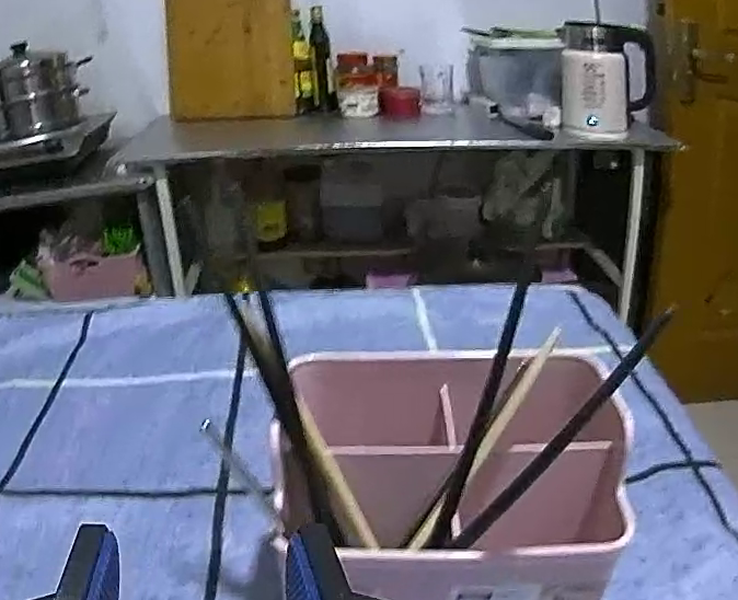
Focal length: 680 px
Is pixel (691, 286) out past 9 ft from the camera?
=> no
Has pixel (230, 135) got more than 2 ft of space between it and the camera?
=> yes
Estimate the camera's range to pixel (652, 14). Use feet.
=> 5
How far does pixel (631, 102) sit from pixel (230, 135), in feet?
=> 3
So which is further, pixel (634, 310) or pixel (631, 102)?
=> pixel (634, 310)
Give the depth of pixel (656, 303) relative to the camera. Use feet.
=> 5
